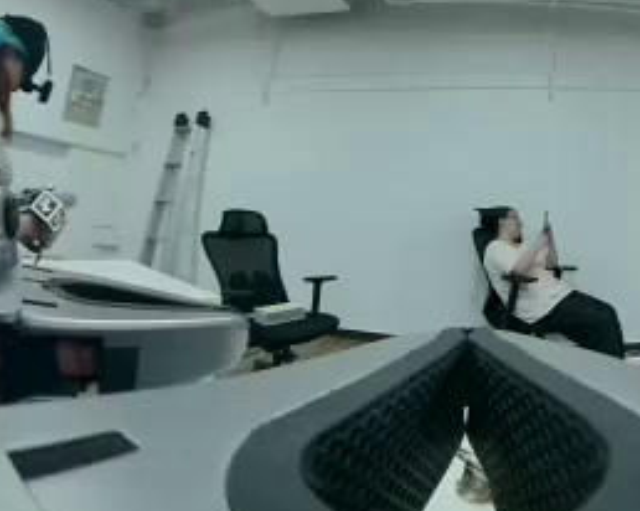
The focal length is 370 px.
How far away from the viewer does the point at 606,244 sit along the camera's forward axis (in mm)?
2225

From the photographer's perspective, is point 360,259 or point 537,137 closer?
point 537,137

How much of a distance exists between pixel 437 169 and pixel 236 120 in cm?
198.3

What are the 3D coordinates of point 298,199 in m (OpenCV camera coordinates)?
(-0.186, -0.461, 3.294)

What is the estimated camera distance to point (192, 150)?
3.696 metres

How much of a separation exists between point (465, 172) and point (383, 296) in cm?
116.6

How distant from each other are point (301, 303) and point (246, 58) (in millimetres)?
2339

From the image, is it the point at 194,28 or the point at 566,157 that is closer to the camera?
the point at 566,157

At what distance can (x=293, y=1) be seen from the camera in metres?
2.797

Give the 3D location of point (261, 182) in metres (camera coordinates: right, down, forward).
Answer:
(-0.528, -0.626, 3.454)

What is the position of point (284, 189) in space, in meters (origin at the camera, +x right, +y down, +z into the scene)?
(-0.320, -0.551, 3.354)

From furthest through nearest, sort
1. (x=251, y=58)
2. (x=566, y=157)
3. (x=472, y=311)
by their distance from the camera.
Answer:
(x=251, y=58) > (x=472, y=311) > (x=566, y=157)

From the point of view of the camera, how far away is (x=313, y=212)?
3238mm

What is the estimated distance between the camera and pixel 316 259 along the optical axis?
3262 millimetres

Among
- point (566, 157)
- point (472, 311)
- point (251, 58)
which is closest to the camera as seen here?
point (566, 157)

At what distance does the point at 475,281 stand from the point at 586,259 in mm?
862

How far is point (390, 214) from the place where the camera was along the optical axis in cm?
294.2

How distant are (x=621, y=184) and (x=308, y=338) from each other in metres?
2.378

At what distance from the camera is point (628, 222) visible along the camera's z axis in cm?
212.5

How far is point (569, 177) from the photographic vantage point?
229.2 cm

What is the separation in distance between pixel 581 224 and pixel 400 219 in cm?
139.8

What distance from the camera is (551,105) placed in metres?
2.281

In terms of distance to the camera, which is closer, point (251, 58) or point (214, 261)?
point (214, 261)
